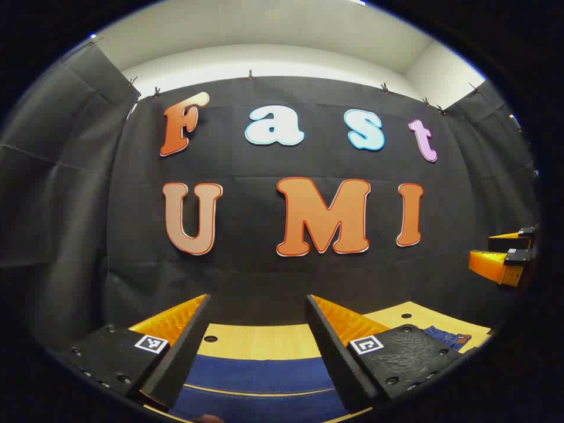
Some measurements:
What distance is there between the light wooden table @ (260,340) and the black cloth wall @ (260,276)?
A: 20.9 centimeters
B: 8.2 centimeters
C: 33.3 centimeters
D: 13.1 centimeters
C
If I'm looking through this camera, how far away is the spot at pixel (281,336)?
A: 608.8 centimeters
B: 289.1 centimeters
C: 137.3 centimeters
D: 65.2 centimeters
D
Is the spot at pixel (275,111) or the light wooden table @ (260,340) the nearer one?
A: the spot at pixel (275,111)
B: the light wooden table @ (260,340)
B
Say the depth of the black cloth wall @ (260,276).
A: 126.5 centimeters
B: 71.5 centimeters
B
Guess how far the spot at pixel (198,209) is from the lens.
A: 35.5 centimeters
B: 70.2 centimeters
B
